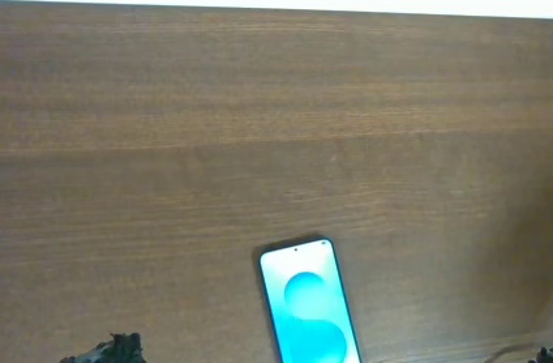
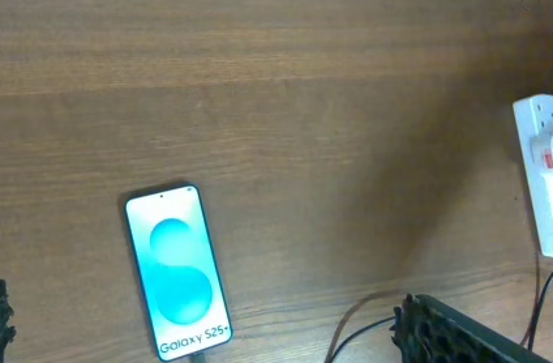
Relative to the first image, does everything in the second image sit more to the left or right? Left
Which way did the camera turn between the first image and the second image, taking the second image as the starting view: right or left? Left
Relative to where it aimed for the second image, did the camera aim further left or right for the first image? Left
